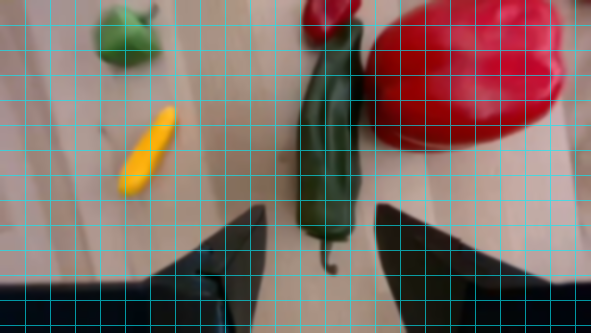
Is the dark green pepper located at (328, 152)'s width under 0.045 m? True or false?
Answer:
true
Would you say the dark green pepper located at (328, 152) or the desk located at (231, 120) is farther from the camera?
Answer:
the desk
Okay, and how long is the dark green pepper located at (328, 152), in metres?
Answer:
around 0.149 m
